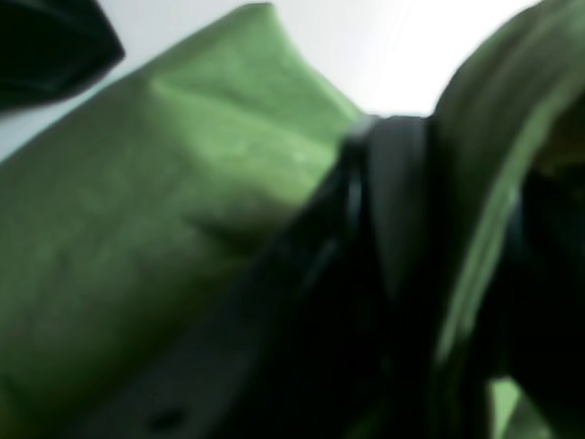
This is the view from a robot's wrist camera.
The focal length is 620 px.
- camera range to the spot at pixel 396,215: 3.6 inches
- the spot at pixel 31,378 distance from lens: 6.8 inches
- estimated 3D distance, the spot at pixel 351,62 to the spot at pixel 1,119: 4.2 inches
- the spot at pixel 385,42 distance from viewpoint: 8.8 inches
